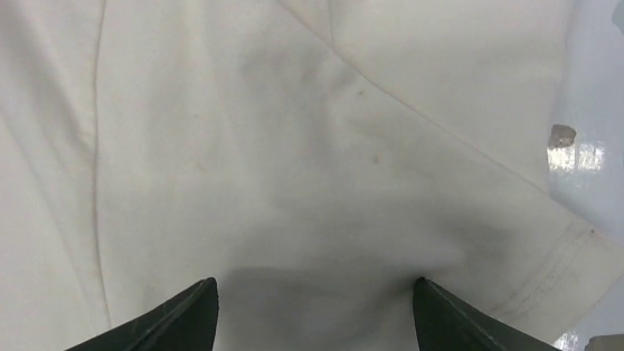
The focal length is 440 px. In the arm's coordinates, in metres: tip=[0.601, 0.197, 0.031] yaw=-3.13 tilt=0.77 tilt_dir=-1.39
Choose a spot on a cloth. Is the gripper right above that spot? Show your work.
Cloth: at (315, 135)
Going straight down, the gripper lands at: (317, 284)
Offset right in the picture ≈ 0.002 m
Offset up in the picture ≈ 0.051 m
Picture right, in the arm's axes = (cos(yaw), sin(yaw)) = (cos(-3.13), sin(-3.13)) = (-1.000, -0.012)
Picture up, in the arm's axes = (-sin(yaw), cos(yaw)) = (0.012, -1.000)
Move = offset right × picture right + offset up × picture up = 0.002 × (-1.000, -0.012) + 0.051 × (0.012, -1.000) = (-0.001, -0.051) m
Goal = tip + move = (0.601, 0.197) + (-0.001, -0.051) = (0.600, 0.146) m
Length of the move = √((-0.001)² + (-0.051)²) = 0.051 m
Lined up (within 0.02 m)? 0.051 ≥ 0.02, so no
